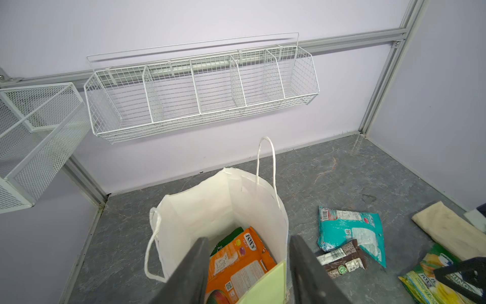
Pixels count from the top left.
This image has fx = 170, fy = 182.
finger-to-upright paper bag at pixel (210, 200) gap:
28.2 centimeters
the orange packet at pixel (242, 259) lateral displacement relative to the gripper:
Left: 0.6 centimeters
axial distance tip to the orange packet at pixel (242, 259):
16.1 centimeters
